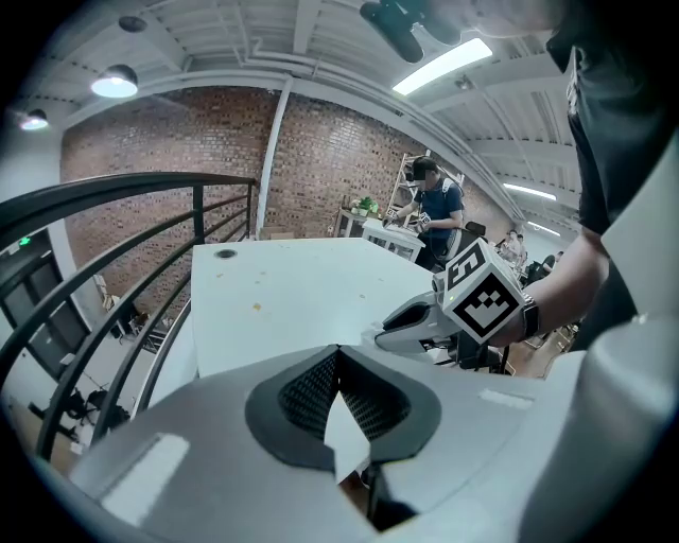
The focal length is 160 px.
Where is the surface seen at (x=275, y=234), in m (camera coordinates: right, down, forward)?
(-0.860, -0.458, 2.080)

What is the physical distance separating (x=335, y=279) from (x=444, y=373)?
36.1cm

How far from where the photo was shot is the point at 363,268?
1.724ft

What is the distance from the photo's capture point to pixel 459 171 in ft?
9.085

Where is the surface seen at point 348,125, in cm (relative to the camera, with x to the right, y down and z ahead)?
(15.3, -220.8, 199.4)

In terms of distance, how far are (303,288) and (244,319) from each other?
14.5cm

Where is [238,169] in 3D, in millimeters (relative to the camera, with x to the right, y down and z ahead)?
(-1460, -1449, 1895)

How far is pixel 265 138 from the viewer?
5.921 feet

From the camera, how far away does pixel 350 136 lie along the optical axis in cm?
208.7

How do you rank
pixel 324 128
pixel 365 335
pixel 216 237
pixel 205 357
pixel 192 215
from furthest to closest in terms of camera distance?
pixel 216 237, pixel 324 128, pixel 192 215, pixel 365 335, pixel 205 357

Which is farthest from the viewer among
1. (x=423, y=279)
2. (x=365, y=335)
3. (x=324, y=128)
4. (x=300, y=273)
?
(x=324, y=128)

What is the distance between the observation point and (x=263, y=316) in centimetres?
25.1

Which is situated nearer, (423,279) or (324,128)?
(423,279)

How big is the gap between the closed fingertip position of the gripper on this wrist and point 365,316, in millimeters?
213

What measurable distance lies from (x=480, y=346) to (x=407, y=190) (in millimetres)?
3233

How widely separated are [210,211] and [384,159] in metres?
2.959

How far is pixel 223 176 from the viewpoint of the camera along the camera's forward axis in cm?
98.2

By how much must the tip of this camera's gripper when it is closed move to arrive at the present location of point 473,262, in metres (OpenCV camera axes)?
(0.130, -0.060, 0.026)

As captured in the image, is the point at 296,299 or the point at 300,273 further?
the point at 300,273

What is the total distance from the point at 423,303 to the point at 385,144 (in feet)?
9.963

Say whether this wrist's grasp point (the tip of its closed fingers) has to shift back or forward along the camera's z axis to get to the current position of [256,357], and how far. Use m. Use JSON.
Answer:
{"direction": "forward", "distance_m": 0.073}

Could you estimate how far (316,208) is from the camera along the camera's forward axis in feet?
8.213

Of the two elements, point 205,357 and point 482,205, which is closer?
point 205,357

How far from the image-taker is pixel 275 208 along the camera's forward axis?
7.623ft

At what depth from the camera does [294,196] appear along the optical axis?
2.323m

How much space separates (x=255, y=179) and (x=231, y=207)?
0.562 m

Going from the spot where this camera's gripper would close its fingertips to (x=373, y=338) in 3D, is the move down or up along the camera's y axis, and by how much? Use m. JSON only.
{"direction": "down", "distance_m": 0.056}
